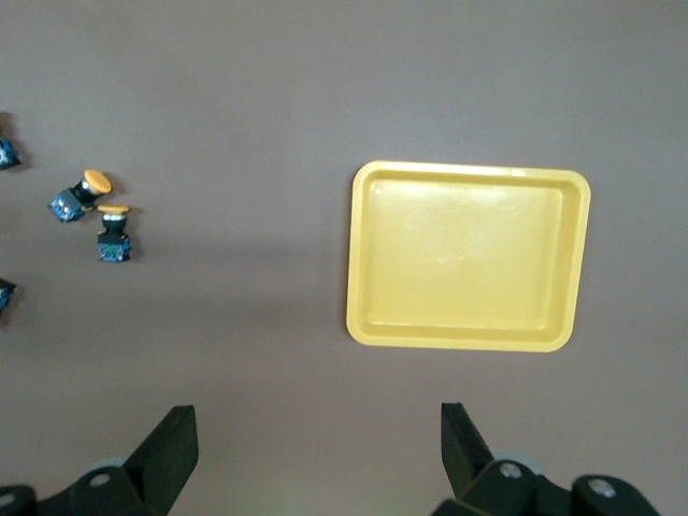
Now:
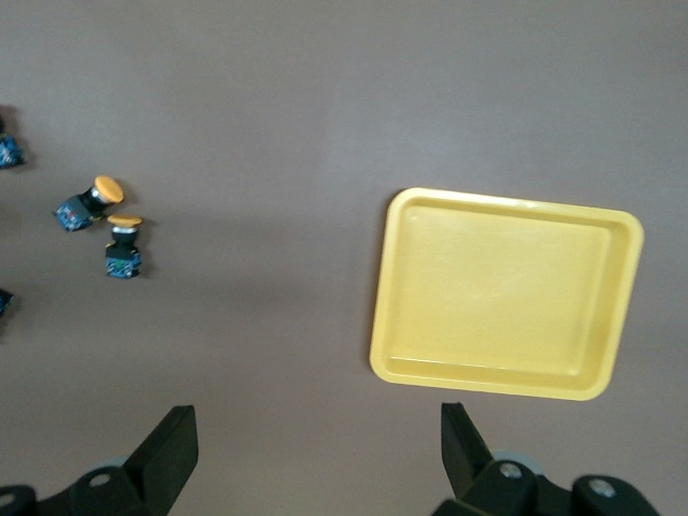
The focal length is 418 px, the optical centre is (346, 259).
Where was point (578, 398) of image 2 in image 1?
[546, 349]
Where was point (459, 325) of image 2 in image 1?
[429, 288]
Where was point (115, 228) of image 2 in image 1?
[105, 216]
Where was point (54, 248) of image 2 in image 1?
[51, 240]
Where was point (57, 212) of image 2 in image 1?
[52, 205]
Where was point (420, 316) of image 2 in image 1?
[392, 282]
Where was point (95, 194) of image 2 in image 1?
[85, 186]
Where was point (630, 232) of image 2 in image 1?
[579, 191]
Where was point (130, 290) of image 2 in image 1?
[123, 274]
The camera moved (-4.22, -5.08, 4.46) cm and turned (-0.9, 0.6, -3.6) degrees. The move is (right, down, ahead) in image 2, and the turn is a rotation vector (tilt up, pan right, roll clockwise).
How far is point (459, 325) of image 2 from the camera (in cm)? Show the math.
Match in image 1: (429, 288)
Lens distortion: small
Without the rotation = (429, 288) rotated by (0.9, -0.6, 3.6) degrees = (423, 286)
Parallax in y = 286 - 325 = -39 px
Pixels from centre = 286 - 259 = 27 px
Depth = (focal length * move down - pixels from centre * move ahead) / parallax = (418 * (-5.08) - 27 * 4.46) / (-39) = (-2123.44 - 120.42) / (-39) = -2243.86 / (-39) = 57.5 cm
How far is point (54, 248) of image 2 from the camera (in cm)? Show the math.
Match in image 1: (51, 240)
Lens distortion: small
Without the rotation = (51, 240) rotated by (0.9, -0.6, 3.6) degrees = (46, 214)
Parallax in y = 214 - 248 = -34 px
Pixels from centre = 214 - 259 = -45 px
Depth = (focal length * move down - pixels from centre * move ahead) / parallax = (418 * (-5.08) - (-45) * 4.46) / (-34) = (-2123.44 - (-200.7)) / (-34) = -1922.74 / (-34) = 56.6 cm
